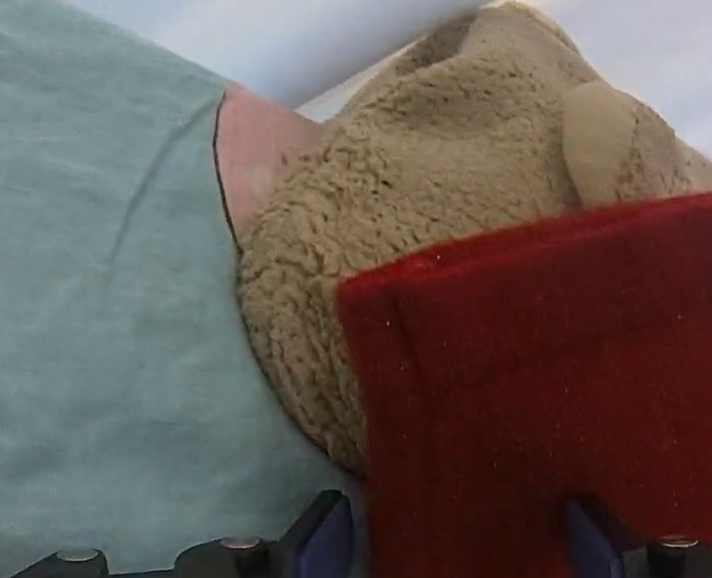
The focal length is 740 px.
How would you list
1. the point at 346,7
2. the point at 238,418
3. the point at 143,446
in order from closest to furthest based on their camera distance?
the point at 143,446 < the point at 238,418 < the point at 346,7

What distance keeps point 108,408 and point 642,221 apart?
0.387 feet

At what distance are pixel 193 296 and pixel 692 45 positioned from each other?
0.941ft

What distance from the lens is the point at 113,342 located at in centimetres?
15.3

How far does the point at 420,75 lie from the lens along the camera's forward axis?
0.21 metres

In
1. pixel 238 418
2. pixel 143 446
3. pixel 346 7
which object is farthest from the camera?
pixel 346 7

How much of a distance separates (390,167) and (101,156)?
7.6 centimetres

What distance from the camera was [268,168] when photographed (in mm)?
225

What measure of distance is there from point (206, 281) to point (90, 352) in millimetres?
43

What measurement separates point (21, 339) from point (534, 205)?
0.417ft

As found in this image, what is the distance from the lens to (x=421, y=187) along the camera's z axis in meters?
0.19

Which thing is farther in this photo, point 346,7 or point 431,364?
point 346,7

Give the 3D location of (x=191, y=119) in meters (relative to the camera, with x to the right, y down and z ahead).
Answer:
(-0.049, -0.050, 0.212)

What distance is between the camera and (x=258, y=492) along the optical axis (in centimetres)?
16.1

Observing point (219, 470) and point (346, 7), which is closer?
point (219, 470)

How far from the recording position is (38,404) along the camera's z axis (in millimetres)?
132

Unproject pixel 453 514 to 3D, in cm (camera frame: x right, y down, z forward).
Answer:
(2.0, 4.8, 15.4)

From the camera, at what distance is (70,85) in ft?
0.60

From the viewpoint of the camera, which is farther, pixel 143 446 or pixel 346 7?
pixel 346 7

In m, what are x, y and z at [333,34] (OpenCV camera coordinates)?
(-0.011, -0.100, 0.284)

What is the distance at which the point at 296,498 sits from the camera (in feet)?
0.55

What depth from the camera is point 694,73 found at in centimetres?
34.4

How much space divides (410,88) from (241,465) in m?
0.12
